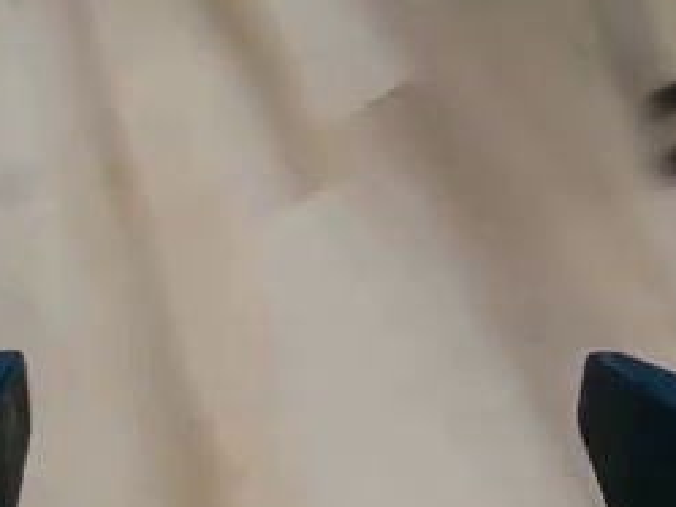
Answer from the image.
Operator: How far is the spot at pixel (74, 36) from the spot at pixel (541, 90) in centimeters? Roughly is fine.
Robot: Approx. 27 cm
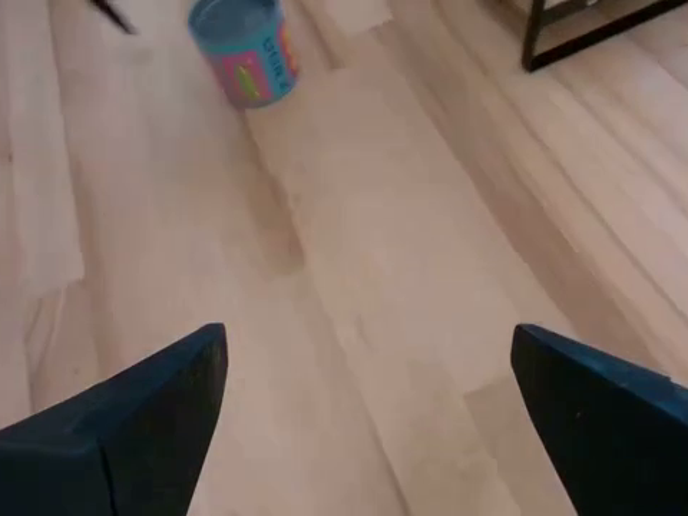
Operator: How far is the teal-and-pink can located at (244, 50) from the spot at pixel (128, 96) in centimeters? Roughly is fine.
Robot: Approx. 13 cm
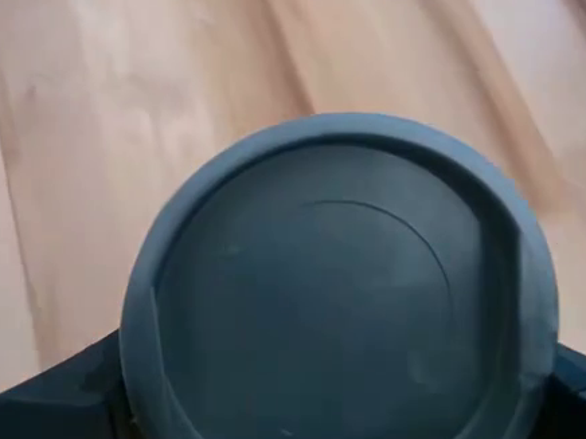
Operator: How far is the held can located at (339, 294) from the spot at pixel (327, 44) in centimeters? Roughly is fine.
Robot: Approx. 16 cm
